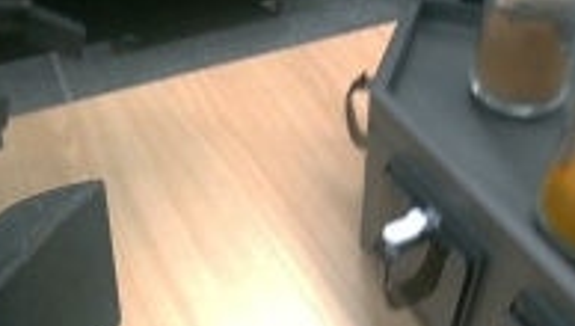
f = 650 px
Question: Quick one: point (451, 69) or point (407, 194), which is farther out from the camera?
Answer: Point (451, 69) lies farther out.

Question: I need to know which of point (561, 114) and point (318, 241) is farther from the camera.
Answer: Point (318, 241) lies farther out.

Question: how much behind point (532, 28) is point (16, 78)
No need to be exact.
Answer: Around 56 inches, I think.

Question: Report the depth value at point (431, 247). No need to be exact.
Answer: Close to 14 inches.

